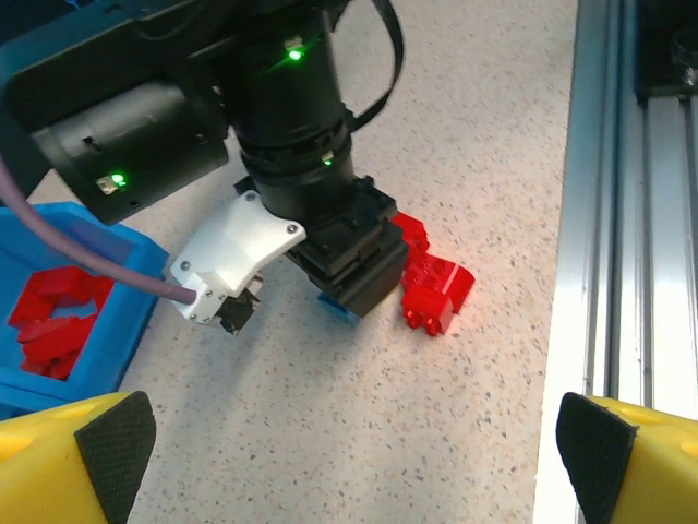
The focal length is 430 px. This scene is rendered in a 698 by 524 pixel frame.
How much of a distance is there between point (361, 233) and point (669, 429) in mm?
176

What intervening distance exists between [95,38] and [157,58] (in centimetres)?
1.9

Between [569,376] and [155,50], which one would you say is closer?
[155,50]

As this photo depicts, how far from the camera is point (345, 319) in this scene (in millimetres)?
338

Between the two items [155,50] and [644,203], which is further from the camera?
[644,203]

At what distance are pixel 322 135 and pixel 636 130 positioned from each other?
1.009ft

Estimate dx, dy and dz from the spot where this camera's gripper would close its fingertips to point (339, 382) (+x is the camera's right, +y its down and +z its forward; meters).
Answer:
(-0.008, 0.058, 0.230)

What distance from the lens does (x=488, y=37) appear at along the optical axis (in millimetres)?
479

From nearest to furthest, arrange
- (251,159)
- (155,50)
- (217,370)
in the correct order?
(155,50) → (251,159) → (217,370)

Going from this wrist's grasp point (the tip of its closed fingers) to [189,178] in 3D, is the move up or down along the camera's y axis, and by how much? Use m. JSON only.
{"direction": "up", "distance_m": 0.069}

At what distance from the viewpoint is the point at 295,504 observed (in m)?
0.29

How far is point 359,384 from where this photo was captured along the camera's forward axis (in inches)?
12.51

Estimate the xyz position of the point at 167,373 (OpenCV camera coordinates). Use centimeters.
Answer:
(-16.2, 10.0, 37.7)

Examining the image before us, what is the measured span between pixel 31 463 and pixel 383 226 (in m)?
0.22

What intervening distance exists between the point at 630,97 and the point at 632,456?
16.11 inches

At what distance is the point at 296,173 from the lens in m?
0.21

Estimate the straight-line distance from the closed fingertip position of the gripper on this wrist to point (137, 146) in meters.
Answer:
0.13

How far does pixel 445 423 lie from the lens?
0.28 metres

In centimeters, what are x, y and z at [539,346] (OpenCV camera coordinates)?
(13.2, 5.9, 29.2)

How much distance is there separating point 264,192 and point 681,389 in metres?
0.27

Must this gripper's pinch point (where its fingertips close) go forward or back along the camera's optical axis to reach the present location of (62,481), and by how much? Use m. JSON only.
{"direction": "back", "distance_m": 0.027}

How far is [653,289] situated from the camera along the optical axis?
0.940 feet

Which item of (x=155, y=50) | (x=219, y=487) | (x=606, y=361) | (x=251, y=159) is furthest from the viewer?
(x=219, y=487)

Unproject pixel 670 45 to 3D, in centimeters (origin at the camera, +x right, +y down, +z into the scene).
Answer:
(28.9, -19.5, 37.9)

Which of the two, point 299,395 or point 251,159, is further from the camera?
point 299,395

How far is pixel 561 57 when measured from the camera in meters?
0.43

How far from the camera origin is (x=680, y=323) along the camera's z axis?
0.891ft
